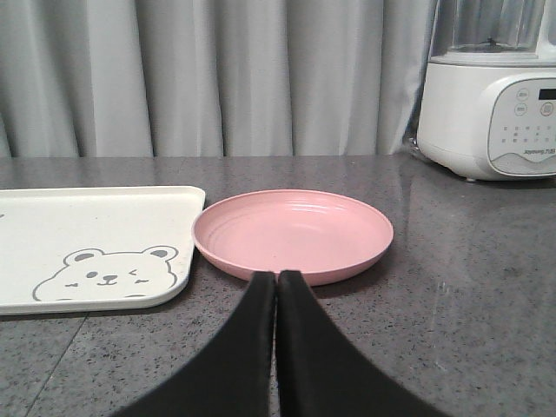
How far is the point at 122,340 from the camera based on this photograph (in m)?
0.307

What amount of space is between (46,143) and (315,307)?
2.667 feet

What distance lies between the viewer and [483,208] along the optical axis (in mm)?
551

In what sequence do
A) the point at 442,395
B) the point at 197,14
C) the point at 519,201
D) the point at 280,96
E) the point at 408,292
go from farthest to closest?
the point at 280,96 > the point at 197,14 > the point at 519,201 > the point at 408,292 > the point at 442,395

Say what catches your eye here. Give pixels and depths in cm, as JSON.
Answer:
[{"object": "pink plate", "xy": [293, 234], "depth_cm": 46.1}]

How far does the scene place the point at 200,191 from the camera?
1.834 ft

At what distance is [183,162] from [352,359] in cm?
71.8

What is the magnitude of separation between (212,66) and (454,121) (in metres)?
0.400

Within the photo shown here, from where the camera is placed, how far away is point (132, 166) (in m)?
0.732

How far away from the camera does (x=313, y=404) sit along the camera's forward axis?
0.199 ft

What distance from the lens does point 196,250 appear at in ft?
1.409

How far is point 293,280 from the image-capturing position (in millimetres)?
109

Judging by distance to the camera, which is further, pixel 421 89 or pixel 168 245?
pixel 421 89

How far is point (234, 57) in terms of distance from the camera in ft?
2.479

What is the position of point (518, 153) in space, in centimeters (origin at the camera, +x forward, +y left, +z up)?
(59.4, -32.8, 5.7)

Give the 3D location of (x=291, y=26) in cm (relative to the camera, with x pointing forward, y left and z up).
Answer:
(73.5, -2.3, 28.6)

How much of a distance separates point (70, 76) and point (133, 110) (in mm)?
120

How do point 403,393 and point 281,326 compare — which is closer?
point 403,393
